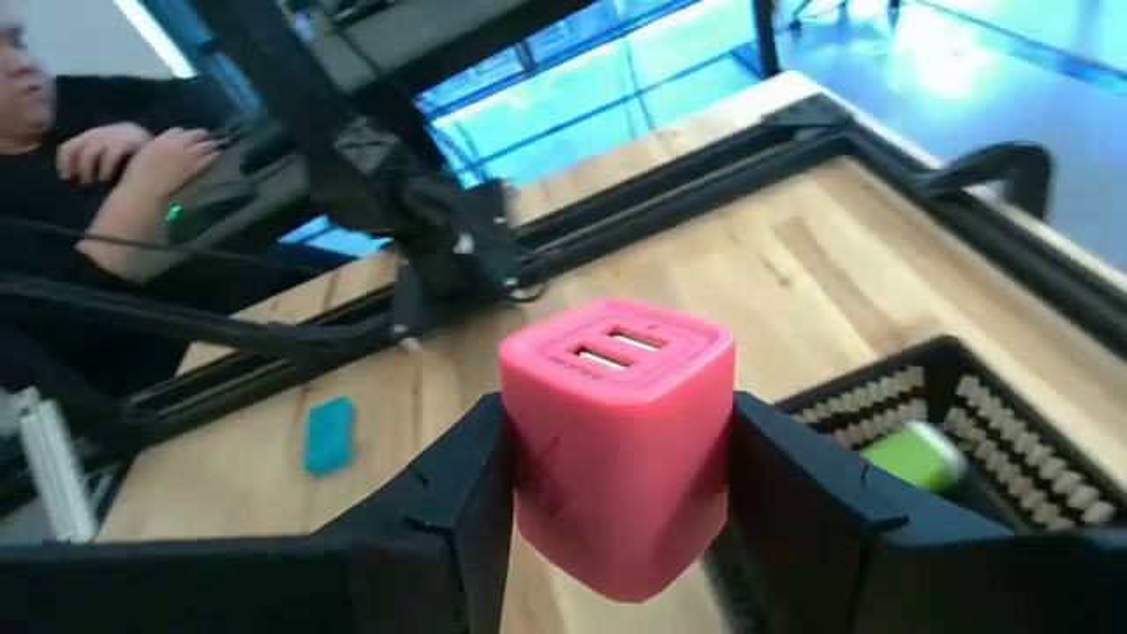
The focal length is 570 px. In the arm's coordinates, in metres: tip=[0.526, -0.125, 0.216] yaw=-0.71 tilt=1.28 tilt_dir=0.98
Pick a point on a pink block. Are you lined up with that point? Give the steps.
Pink block: at (618, 435)
Spot straight below the gripper: (631, 417)
Offset right in the image ≈ 0.002 m
Offset up in the image ≈ -0.019 m
Image right, in the arm's axes = (cos(yaw), sin(yaw)) = (cos(-0.71), sin(-0.71)) = (0.758, -0.652)
Image up, in the arm's axes = (-sin(yaw), cos(yaw)) = (0.652, 0.758)
Move = offset right × image right + offset up × image up = 0.002 × (0.758, -0.652) + (-0.019) × (0.652, 0.758) = (-0.011, -0.016) m
New position = tip + move = (0.526, -0.125) + (-0.011, -0.016) = (0.515, -0.141) m
Length of the move = √((-0.011)² + (-0.016)²) = 0.019 m
Lined up (within 0.02 m)? 0.019 < 0.02, so yes
